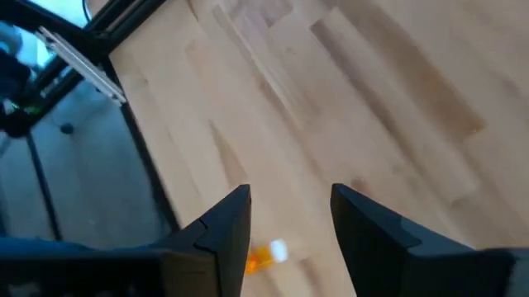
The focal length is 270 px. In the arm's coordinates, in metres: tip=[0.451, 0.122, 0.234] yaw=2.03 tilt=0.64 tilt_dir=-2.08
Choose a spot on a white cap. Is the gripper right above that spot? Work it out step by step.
White cap: at (278, 244)
Going straight down, the gripper lands at: (353, 192)
Error right in the image ≈ -0.098 m
Error up in the image ≈ -0.068 m
Image right, in the arm's axes = (cos(yaw), sin(yaw)) = (cos(2.03), sin(2.03)) = (-0.443, 0.896)
Image up, in the arm's axes = (-sin(yaw), cos(yaw)) = (-0.896, -0.443)
Move = error right × image right + error up × image up = -0.098 × (-0.443, 0.896) + (-0.068) × (-0.896, -0.443) = (0.104, -0.058) m
Target = tip + move = (0.451, 0.122) + (0.104, -0.058) = (0.555, 0.064) m
Length of the move = √(0.104² + (-0.058)²) = 0.119 m
Lined up (within 0.02 m)? 0.119 ≥ 0.02, so no
